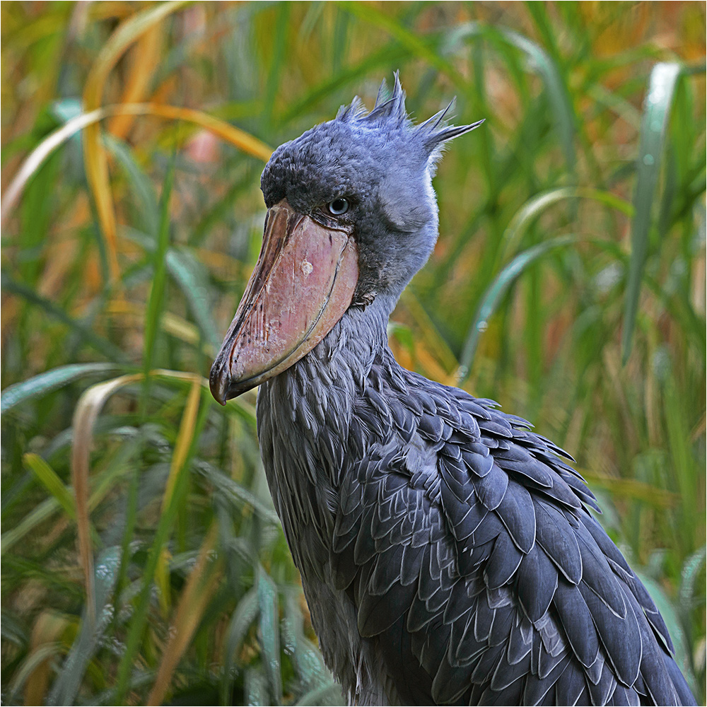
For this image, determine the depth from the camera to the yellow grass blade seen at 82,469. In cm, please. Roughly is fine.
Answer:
112cm, roughly.
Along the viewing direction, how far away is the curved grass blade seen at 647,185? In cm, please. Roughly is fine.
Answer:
126cm from the camera.
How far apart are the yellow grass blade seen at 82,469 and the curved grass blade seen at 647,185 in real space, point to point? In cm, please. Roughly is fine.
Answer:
Somewhere around 65cm.
